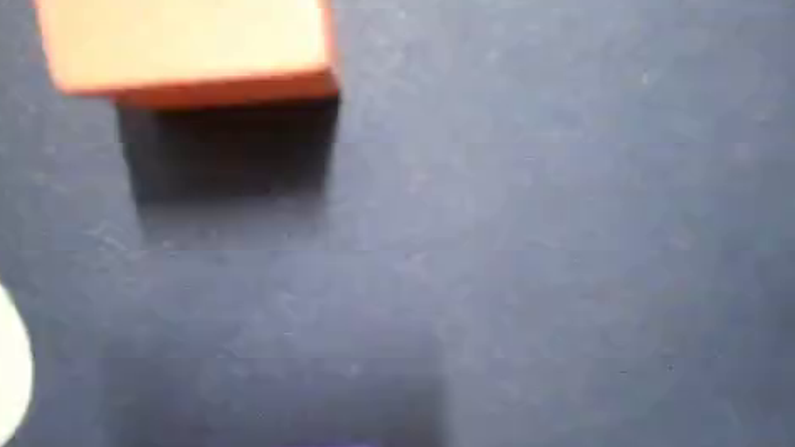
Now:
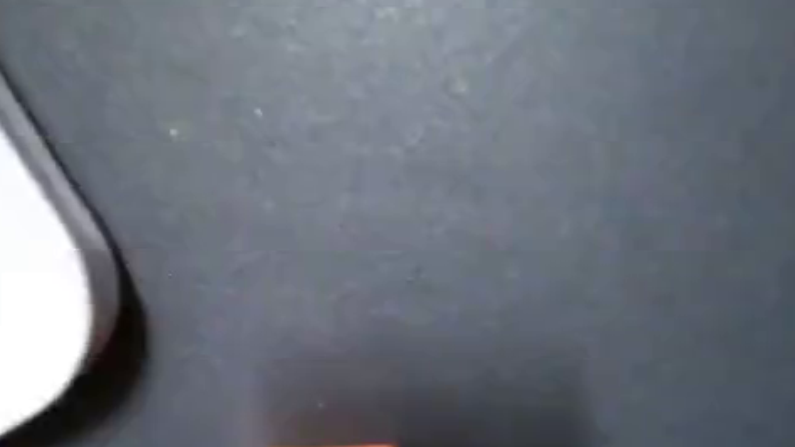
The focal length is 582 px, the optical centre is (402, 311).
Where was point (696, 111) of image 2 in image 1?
out of view
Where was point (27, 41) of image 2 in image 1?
out of view
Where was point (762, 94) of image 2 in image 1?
out of view
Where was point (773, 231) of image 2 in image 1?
out of view
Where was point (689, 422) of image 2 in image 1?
out of view
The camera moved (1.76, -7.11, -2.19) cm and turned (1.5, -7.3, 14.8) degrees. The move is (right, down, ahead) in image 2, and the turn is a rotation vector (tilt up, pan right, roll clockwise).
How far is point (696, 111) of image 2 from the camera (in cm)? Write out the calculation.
Same point in image 1: out of view, so can't triangulate
Estimated depth ≈ 8.2 cm
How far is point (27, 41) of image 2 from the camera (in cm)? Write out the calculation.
Same point in image 1: out of view, so can't triangulate
Estimated depth ≈ 7.9 cm
